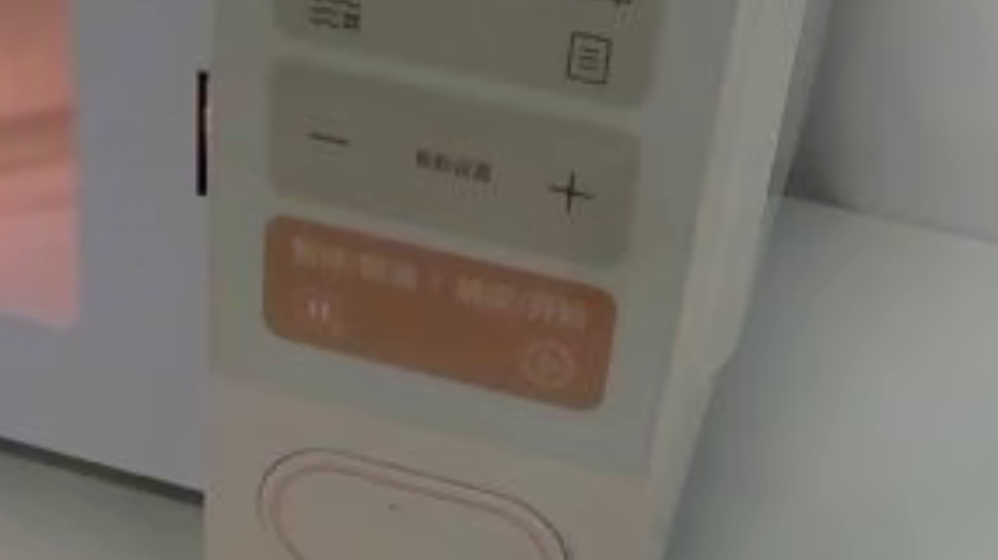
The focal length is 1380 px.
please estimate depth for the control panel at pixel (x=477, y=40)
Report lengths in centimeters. The depth is 20.1 centimeters.
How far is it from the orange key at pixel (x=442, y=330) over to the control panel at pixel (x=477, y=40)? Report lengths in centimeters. 5.0 centimeters or so.
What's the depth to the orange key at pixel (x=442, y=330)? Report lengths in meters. It's 0.224 meters away.
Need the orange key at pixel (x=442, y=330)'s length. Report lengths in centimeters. It's about 5.9 centimeters long.
